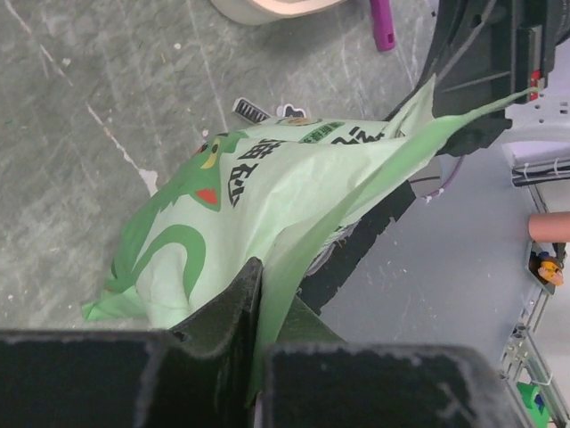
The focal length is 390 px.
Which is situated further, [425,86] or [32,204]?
[32,204]

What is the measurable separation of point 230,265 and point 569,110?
0.484 metres

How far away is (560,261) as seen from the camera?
2.843 ft

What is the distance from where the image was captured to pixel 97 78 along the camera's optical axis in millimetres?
357

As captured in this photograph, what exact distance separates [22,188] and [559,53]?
2.672 feet

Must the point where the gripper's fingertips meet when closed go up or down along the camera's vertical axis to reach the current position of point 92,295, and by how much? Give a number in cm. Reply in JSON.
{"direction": "down", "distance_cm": 5.4}

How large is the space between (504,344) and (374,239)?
0.411m

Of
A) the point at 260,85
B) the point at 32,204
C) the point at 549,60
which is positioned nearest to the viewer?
the point at 549,60

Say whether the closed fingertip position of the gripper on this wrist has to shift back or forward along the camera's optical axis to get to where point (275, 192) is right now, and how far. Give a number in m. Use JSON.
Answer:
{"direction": "forward", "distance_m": 0.034}

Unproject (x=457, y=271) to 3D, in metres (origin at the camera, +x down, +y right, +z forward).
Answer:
(0.099, 0.296, 0.660)

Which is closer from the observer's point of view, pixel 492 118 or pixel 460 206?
pixel 492 118

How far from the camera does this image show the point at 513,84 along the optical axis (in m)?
0.268

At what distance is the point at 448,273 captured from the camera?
643 millimetres

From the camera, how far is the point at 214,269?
0.207 meters

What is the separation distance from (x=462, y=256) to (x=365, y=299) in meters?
0.252

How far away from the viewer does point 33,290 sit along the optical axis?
0.314 m

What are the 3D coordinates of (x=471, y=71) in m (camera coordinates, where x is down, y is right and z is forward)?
(-0.098, 0.129, 0.267)

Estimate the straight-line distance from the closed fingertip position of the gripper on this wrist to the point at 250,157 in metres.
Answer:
0.093

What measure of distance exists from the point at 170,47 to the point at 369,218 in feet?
1.083

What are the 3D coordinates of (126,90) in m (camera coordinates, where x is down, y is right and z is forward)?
(-0.120, -0.155, 0.371)

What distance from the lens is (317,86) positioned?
0.514 m

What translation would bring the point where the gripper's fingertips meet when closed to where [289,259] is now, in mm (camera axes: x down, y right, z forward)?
(-3, 9, -23)

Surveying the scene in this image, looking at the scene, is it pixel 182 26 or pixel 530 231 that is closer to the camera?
pixel 182 26

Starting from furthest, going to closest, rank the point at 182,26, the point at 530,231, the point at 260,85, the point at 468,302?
1. the point at 530,231
2. the point at 468,302
3. the point at 260,85
4. the point at 182,26

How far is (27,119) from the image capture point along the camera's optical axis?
322 mm

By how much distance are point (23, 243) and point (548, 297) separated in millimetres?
982

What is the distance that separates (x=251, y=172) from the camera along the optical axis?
0.213 metres
